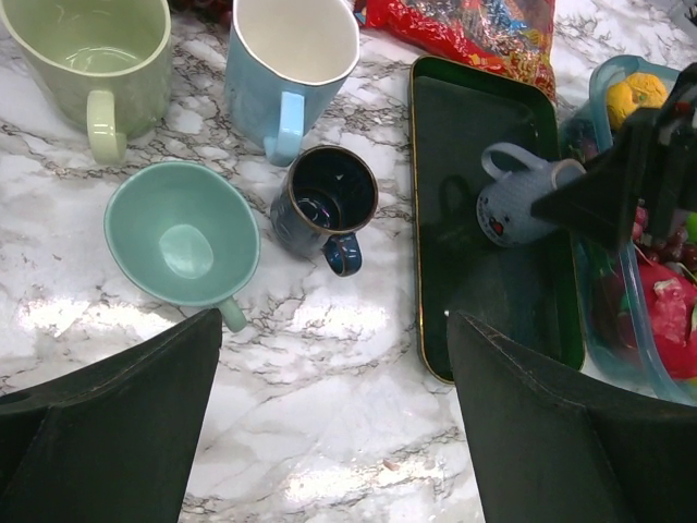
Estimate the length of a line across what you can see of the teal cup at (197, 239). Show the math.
Real span ≈ 9.4 cm
Opposite edges: (110, 200), (256, 265)
Span in pixels = √((256 - 110)² + (265 - 200)²) = 160 px
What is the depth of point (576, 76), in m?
0.53
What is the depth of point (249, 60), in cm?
25.3
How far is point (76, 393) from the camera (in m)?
0.08
